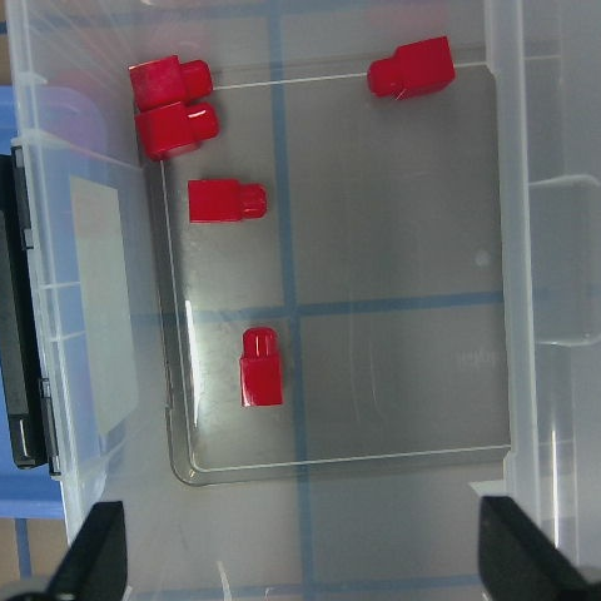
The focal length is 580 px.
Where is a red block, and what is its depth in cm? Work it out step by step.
Pixel: (418, 69)
Edges: (368, 79), (451, 61)
Apparent span = √((451 - 368)² + (79 - 61)²) = 85 px
Real span ≈ 6.1 cm
Depth = focal length · real span / apparent span = 580 · 6.1 / 85 = 41.6 cm
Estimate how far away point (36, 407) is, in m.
0.33
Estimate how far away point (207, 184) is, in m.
0.42
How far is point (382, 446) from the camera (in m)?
0.48
